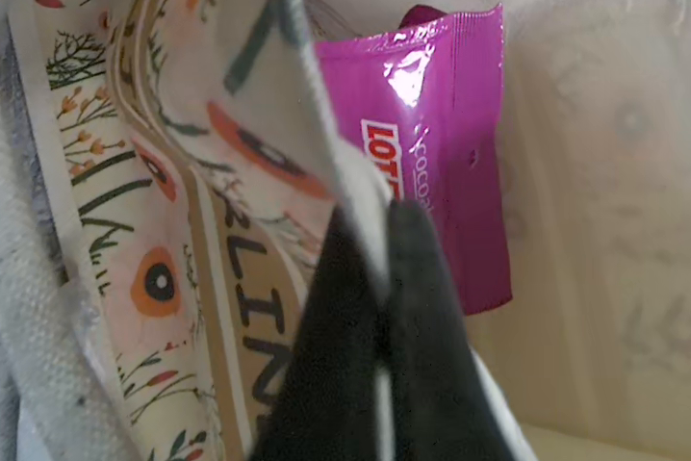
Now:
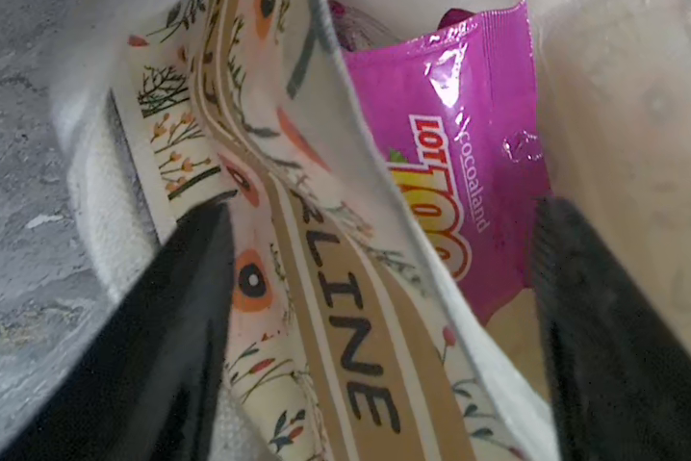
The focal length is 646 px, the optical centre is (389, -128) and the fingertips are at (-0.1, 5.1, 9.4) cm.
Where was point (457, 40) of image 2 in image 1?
[424, 42]
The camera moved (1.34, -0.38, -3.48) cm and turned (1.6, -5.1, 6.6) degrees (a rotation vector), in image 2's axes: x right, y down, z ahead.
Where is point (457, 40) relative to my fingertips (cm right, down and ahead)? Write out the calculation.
Match in image 1: (424, 42)
Lens distortion: small
Corrected for the turn = (424, 42) rotated by (-1.6, 5.1, -6.6) degrees = (503, 55)
Shift in x = 503 − 457 = 46 px
Pixels from centre = 503 − 389 = 114 px
Depth = (focal length × move right − pixels from centre × move ahead) / shift = (646 × 1.34 − 114 × (-3.48)) / 46 = (865.64 − (-396.72)) / 46 = 1262.36 / 46 = 27.4 cm
Right of the camera ≈ 2.9 cm
Down from the camera ≈ 6.7 cm
Offset = (right, down, depth) − fingertips = (2.9, 6.7, 27.4) − (-0.1, 5.1, 9.4) = (3.0, 1.6, 18.0) cm
Would closing now pinch that exact spot? no
